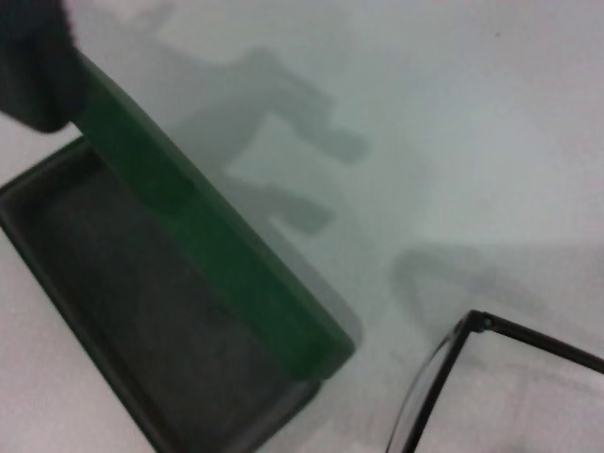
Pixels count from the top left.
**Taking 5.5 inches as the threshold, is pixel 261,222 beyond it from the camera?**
yes

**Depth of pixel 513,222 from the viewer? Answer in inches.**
roughly 9.6 inches

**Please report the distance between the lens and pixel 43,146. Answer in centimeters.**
roughly 26.3 centimeters

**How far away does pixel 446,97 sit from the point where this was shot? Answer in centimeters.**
roughly 27.1 centimeters

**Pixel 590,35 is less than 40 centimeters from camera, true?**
yes

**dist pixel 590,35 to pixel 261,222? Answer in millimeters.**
roughly 189 millimeters

